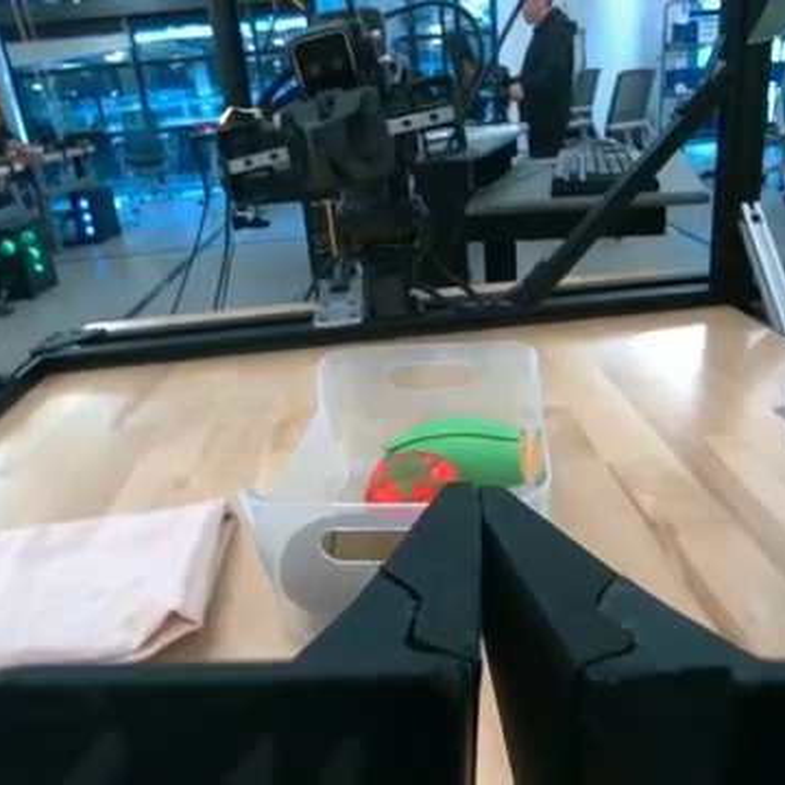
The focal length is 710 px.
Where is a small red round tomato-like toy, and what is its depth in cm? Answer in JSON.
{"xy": [415, 472], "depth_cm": 38.3}
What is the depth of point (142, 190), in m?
4.729
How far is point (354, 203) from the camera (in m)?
0.664
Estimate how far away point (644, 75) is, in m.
3.855
